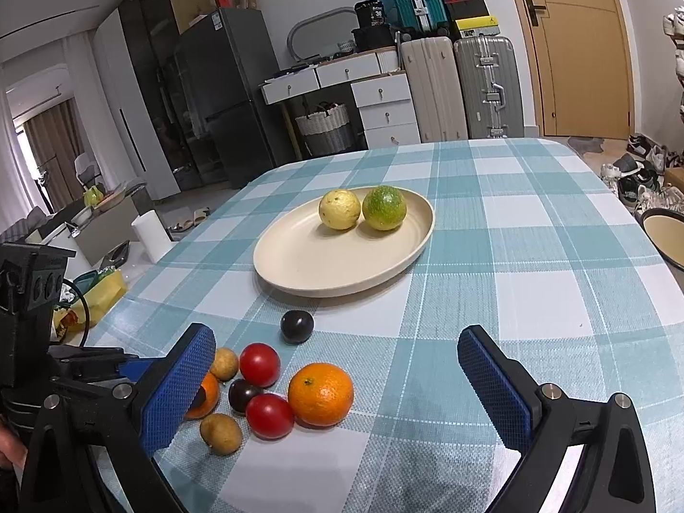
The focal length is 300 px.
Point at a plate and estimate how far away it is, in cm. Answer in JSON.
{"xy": [299, 255], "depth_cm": 33.2}
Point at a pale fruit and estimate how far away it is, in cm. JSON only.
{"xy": [340, 205], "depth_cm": 32.3}
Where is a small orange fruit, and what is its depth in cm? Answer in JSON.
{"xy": [321, 392], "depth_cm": 14.9}
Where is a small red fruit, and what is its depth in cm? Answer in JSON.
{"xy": [259, 362], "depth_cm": 18.5}
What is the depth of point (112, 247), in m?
1.002
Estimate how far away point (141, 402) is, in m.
0.059
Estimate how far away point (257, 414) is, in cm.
14.8
